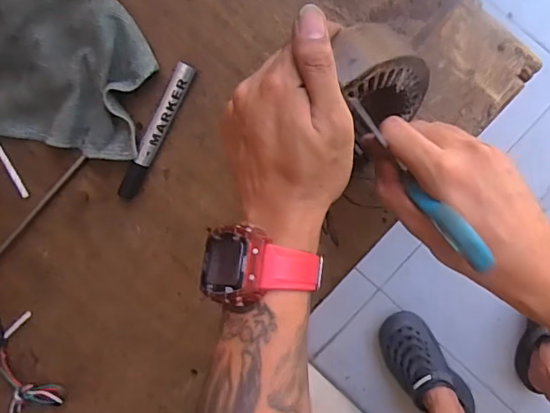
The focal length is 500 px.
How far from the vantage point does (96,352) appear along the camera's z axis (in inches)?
20.61

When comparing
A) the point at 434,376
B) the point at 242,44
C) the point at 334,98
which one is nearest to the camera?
the point at 334,98

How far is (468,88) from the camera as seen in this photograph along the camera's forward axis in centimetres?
38.5

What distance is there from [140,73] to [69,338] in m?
0.272

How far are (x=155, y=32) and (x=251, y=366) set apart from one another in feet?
1.035

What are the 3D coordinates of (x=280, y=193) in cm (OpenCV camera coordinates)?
(0.5, -0.8, 29.2)

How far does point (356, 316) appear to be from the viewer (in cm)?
112.1

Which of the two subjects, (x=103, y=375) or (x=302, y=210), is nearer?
(x=302, y=210)

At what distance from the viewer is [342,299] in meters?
1.123

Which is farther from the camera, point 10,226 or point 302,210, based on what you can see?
point 10,226

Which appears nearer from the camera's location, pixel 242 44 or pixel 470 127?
pixel 470 127

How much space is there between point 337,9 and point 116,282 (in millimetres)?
327

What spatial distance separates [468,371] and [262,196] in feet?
3.073

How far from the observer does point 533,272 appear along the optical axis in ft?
0.915

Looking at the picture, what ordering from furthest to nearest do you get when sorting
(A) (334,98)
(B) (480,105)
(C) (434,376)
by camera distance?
(C) (434,376), (B) (480,105), (A) (334,98)

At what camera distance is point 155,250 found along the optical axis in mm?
485

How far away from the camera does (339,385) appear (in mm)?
1139

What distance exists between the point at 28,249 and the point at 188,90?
0.757 feet

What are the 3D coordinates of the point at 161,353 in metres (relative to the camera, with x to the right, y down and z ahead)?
(-0.106, 0.141, 0.512)

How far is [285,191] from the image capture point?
29.0 centimetres

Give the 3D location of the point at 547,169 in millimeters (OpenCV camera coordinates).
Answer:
(568, -77, 965)

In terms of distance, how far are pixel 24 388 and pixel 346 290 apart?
2.294 feet

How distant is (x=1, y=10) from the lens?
1.520ft
